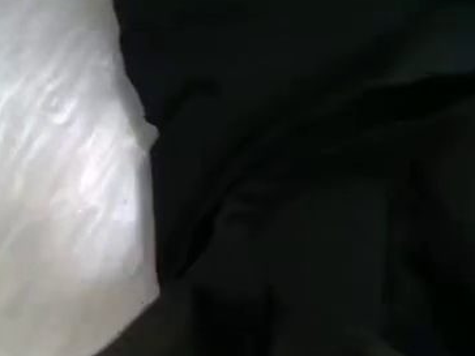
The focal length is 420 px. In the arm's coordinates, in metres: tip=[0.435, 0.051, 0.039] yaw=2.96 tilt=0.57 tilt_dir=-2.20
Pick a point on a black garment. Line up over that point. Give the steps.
Black garment: at (290, 270)
Where the gripper would land: (210, 298)
Offset right in the image ≈ 0.030 m
Offset up in the image ≈ 0.010 m
Image right, in the arm's axes = (cos(yaw), sin(yaw)) = (cos(2.96), sin(2.96)) = (-0.984, 0.181)
Image up, in the arm's axes = (-sin(yaw), cos(yaw)) = (-0.181, -0.984)
Move = offset right × image right + offset up × image up = 0.030 × (-0.984, 0.181) + 0.010 × (-0.181, -0.984) = (-0.031, -0.004) m
Goal = tip + move = (0.435, 0.051) + (-0.031, -0.004) = (0.404, 0.047) m
Distance to move = √((-0.031)² + (-0.004)²) = 0.031 m
Lined up before the move (within 0.02 m)? 0.031 ≥ 0.02, so no
